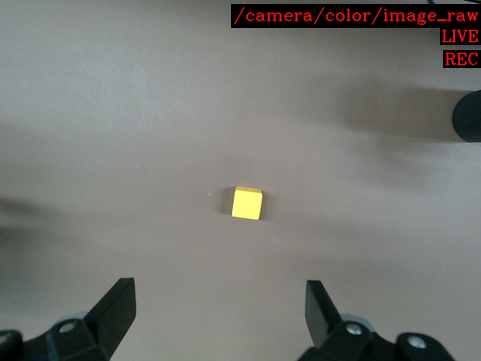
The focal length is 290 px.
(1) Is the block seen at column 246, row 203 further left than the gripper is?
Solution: no
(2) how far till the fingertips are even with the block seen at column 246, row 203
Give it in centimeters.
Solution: 36.0 cm
